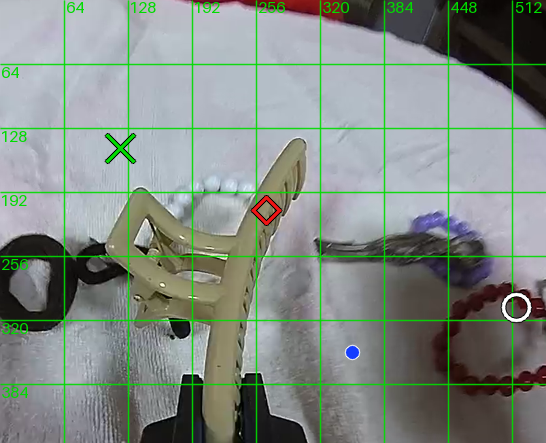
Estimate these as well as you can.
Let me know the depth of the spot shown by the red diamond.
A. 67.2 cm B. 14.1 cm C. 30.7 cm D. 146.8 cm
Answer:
B
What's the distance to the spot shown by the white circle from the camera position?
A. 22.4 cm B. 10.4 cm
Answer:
A
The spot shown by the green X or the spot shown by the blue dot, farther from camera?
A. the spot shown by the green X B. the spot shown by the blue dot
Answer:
A
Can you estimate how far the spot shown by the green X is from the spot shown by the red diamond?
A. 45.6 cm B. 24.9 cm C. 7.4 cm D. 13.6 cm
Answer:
D
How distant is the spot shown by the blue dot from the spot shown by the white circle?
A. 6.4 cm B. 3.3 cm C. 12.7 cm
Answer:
C
